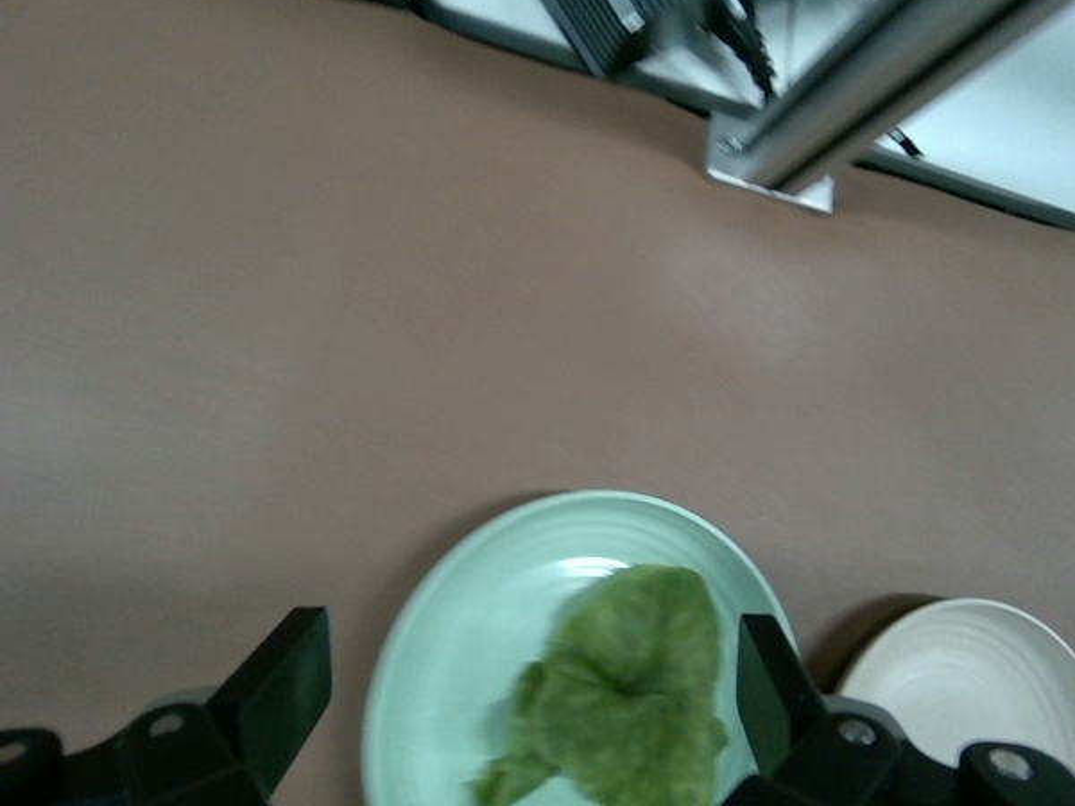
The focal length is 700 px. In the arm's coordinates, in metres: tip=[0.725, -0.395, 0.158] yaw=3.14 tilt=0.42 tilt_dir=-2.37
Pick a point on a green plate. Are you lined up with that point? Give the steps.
Green plate: pixel (484, 609)
Where the gripper would land: (454, 594)
Gap right in the picture: about 0.015 m
Gap up in the picture: about -0.008 m
Picture right, in the arm's axes = (cos(yaw), sin(yaw)) = (cos(3.14), sin(3.14)) = (-1.000, 0.002)
Picture up, in the arm's axes = (-sin(yaw), cos(yaw)) = (-0.002, -1.000)
Move = gap right * picture right + gap up * picture up = 0.015 * (-1.000, 0.002) + (-0.008) * (-0.002, -1.000) = (-0.015, 0.008) m
Goal = tip + move = (0.725, -0.395) + (-0.015, 0.008) = (0.710, -0.387) m
Length of the move = sqrt((-0.015)^2 + 0.008^2) = 0.017 m
Lined up (within 0.02 m)? 0.017 < 0.02, so yes
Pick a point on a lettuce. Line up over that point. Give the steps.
Lettuce: pixel (615, 717)
Where the gripper would land: (454, 594)
Gap right in the picture: about 0.072 m
Gap up in the picture: about -0.055 m
Picture right, in the arm's axes = (cos(yaw), sin(yaw)) = (cos(3.14), sin(3.14)) = (-1.000, 0.002)
Picture up, in the arm's axes = (-sin(yaw), cos(yaw)) = (-0.002, -1.000)
Move = gap right * picture right + gap up * picture up = 0.072 * (-1.000, 0.002) + (-0.055) * (-0.002, -1.000) = (-0.072, 0.055) m
Goal = tip + move = (0.725, -0.395) + (-0.072, 0.055) = (0.653, -0.340) m
Length of the move = sqrt((-0.072)^2 + 0.055^2) = 0.091 m
Already lined up (within 0.02 m)? 0.091 >= 0.02, so no
